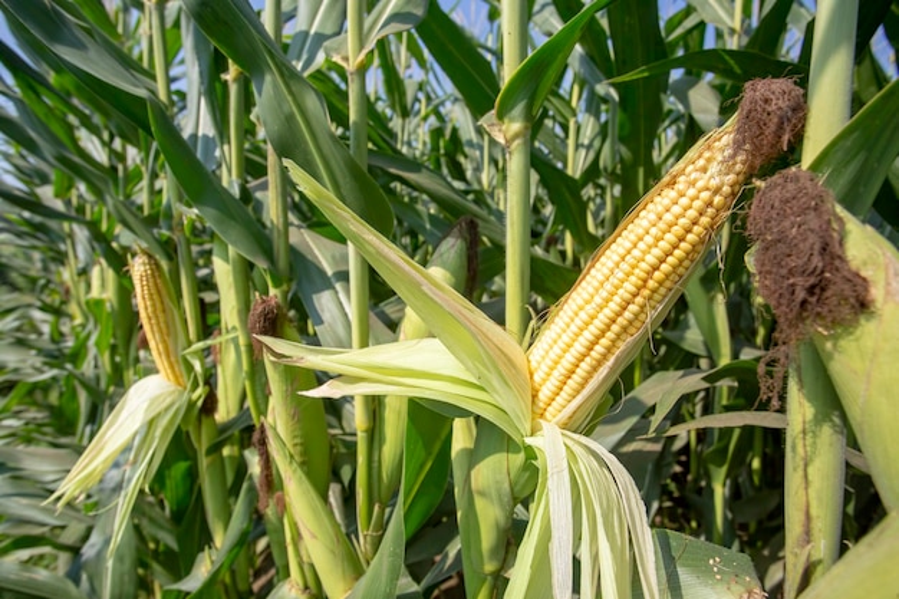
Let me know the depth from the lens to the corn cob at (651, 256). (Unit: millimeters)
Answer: approx. 458 mm
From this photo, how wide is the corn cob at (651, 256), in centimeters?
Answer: approx. 4 cm
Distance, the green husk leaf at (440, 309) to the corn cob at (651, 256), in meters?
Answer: approx. 0.11 m
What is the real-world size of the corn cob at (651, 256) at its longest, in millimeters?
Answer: approx. 216 mm
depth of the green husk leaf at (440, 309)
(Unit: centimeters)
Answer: approx. 47 cm
